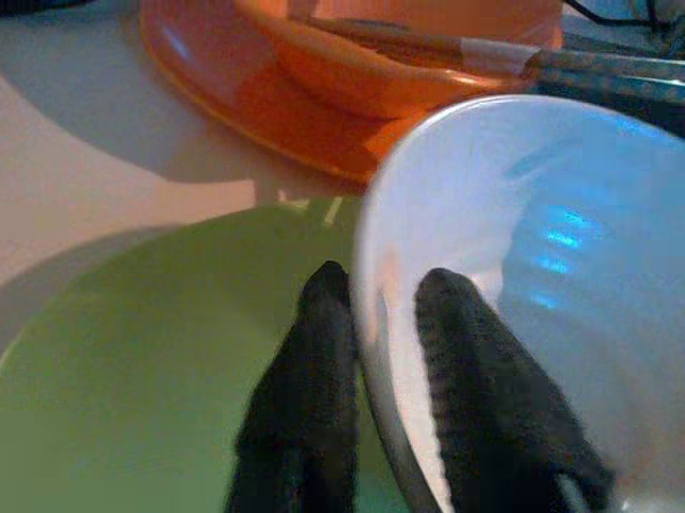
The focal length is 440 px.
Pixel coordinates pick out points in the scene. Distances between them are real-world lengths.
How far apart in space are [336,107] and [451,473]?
0.184 meters

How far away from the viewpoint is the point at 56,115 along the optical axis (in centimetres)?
18.9

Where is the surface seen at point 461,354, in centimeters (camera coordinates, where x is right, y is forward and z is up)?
(1.9, 7.0, -1.5)

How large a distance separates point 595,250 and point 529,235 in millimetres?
24

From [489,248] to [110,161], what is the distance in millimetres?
156

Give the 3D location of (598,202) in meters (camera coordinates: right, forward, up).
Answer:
(0.084, 0.144, 0.019)

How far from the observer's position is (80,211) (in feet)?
0.545

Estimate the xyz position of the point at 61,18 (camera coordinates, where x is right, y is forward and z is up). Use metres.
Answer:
(-0.146, 0.223, 0.125)

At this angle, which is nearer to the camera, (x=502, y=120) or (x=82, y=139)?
(x=502, y=120)

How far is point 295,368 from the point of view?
0.222 ft

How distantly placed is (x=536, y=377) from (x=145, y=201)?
0.159 meters

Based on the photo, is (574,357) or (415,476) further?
(574,357)

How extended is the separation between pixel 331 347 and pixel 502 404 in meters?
0.027

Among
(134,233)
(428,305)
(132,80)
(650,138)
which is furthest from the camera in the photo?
(132,80)

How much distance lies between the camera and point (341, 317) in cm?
7.7

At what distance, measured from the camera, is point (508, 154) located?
13.2 centimetres

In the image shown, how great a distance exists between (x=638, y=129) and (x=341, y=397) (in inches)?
5.00

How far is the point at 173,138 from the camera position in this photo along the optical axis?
195 mm

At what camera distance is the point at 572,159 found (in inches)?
5.40

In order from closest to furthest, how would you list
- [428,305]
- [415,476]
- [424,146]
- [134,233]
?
1. [415,476]
2. [428,305]
3. [424,146]
4. [134,233]

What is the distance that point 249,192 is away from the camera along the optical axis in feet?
0.610

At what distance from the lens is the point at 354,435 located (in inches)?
2.44

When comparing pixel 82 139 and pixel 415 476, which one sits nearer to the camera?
pixel 415 476
